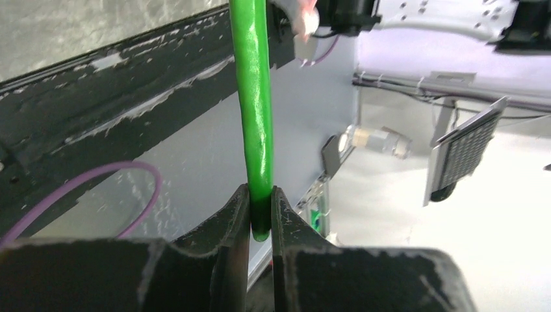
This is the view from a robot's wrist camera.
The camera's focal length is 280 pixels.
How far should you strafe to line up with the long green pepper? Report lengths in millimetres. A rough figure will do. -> 2 millimetres left to line up with the long green pepper.
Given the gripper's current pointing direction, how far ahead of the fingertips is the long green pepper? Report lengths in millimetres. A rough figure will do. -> 17 millimetres.
